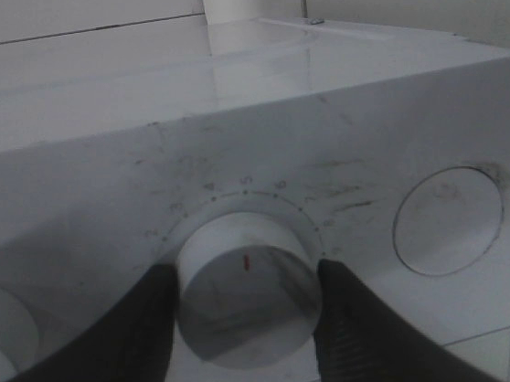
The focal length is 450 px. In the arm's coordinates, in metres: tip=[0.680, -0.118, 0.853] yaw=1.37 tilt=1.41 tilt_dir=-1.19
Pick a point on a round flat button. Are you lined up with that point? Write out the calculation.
Round flat button: at (448, 221)
Going straight down, the gripper lands at: (242, 293)
Offset right in the image ≈ -0.010 m, after correcting for the viewing angle (in raw pixels, the point is right of the landing spot)
Offset up in the image ≈ 0.001 m
Image right, in the arm's axes = (cos(yaw), sin(yaw)) = (cos(1.37), sin(1.37)) = (0.199, 0.980)
Image up, in the arm's axes = (-sin(yaw), cos(yaw)) = (-0.980, 0.199)
Move = offset right × image right + offset up × image up = -0.010 × (0.199, 0.980) + 0.001 × (-0.980, 0.199) = (-0.003, -0.010) m
Target = tip + move = (0.680, -0.118) + (-0.003, -0.010) = (0.677, -0.128) m
Distance to move = √((-0.003)² + (-0.010)²) = 0.010 m
Lined up (within 0.02 m)? 0.010 < 0.02, so yes
